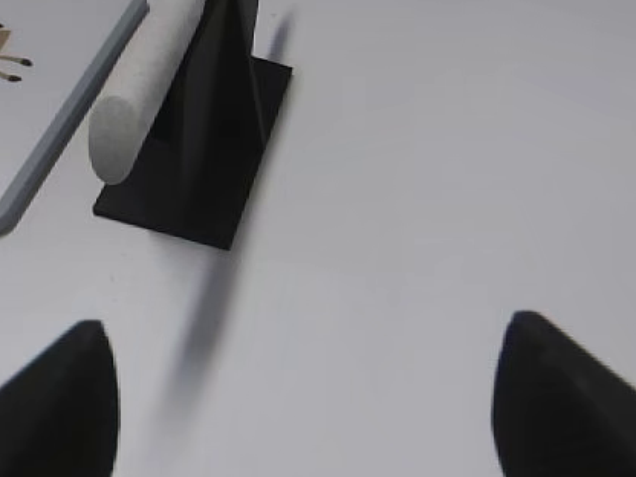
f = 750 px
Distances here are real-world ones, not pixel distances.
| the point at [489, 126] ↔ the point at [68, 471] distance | 45.6 cm. |
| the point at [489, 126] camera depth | 51.5 cm. |
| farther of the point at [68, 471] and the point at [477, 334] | The point at [477, 334]. |
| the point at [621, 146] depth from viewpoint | 52.5 cm. |
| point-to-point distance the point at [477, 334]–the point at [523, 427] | 30.9 cm. |
